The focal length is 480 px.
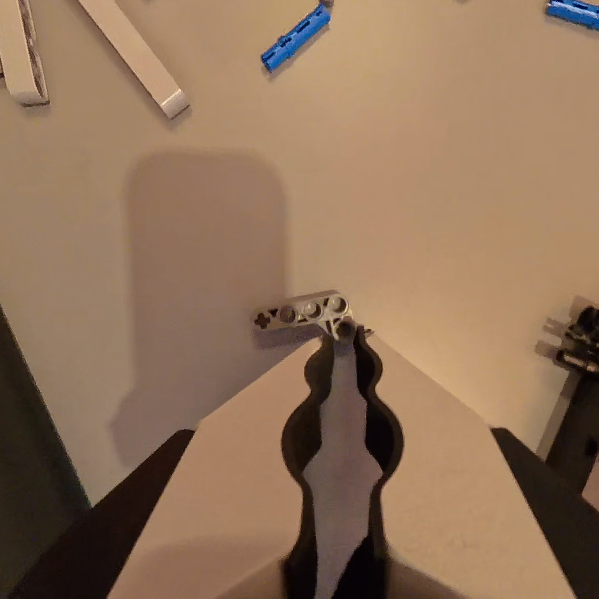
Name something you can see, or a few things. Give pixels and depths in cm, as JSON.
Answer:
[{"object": "light grey L-shaped beam", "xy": [308, 313], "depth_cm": 15.4}]

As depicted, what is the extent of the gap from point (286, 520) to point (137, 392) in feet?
0.332

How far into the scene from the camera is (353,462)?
155mm

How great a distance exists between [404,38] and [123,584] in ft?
0.543

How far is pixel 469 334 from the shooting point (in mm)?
157

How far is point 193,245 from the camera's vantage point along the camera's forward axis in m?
0.161

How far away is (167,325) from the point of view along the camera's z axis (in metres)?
0.160

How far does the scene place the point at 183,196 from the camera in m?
0.162

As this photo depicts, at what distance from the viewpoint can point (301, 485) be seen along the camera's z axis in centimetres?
7.8

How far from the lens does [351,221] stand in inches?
6.31

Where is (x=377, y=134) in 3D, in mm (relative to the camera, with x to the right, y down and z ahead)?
(26, -50, 162)

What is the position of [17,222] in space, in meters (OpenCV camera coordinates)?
(-0.085, -0.021, 0.163)

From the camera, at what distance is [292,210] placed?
0.528 feet
